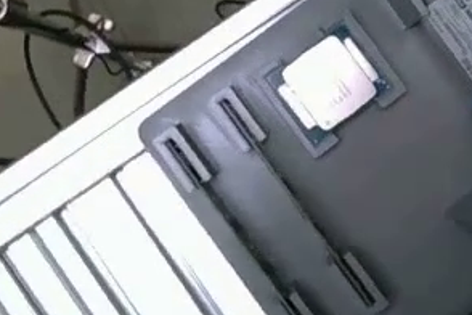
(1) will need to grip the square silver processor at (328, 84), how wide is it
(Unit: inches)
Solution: about 2.0 in
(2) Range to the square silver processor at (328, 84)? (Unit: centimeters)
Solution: about 34.8 cm
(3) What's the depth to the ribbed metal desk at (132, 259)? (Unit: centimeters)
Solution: about 36.5 cm
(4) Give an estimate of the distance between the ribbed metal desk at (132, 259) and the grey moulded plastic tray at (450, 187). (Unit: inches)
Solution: about 7.4 in
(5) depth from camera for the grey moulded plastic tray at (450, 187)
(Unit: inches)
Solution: about 14.2 in
